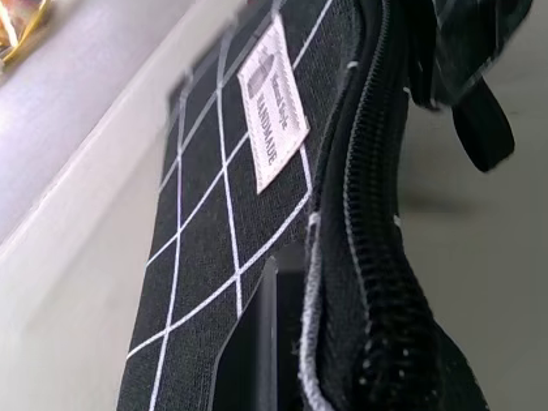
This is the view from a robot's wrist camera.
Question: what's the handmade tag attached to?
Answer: it's on the side of a black fabric pouch with a white grid pattern.

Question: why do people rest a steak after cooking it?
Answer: so it keeps more of its juices

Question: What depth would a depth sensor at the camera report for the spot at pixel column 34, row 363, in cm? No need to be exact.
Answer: 17 cm

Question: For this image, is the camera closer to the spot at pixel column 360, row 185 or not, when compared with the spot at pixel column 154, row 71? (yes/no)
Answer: yes

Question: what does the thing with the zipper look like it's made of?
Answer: it seems to be made of woven fabric.

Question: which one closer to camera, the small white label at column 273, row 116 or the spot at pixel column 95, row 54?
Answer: the small white label at column 273, row 116

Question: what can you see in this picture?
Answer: there's a dark zippered item with crossing white lines and a tag, a black gripper part at the bottom, and something shiny and gold in the top left corner.

